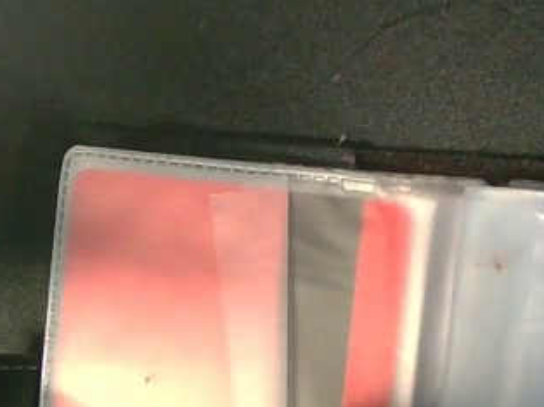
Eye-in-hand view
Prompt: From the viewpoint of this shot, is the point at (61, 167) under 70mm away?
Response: nope

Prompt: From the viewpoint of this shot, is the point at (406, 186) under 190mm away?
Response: yep

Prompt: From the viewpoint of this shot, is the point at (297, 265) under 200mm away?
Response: yep

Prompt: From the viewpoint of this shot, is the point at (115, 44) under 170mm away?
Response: yep

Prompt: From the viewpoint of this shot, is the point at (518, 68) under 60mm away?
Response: nope

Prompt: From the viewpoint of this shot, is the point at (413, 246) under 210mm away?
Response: yep

